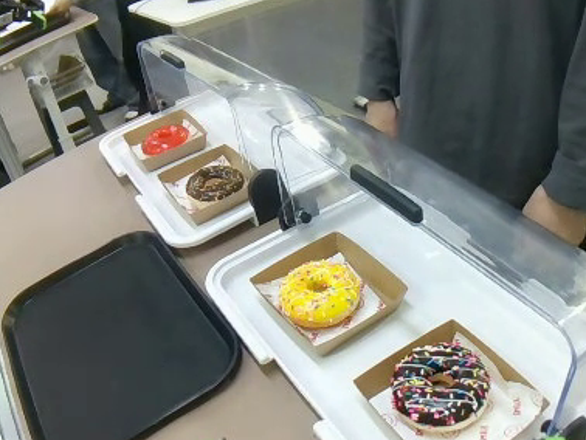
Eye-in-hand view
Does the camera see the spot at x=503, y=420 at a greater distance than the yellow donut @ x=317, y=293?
no

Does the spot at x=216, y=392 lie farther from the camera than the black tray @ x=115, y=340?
no

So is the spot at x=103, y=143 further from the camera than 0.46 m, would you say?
yes

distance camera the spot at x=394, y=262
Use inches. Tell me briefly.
Seen from the camera, the spot at x=394, y=262 lies at a depth of 26.7 in.

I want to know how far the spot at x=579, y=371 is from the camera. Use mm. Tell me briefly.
From where the picture was taken, the spot at x=579, y=371 is about 334 mm away.

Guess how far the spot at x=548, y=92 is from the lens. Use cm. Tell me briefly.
In this image, the depth of the spot at x=548, y=92 is roughly 59.8 cm.

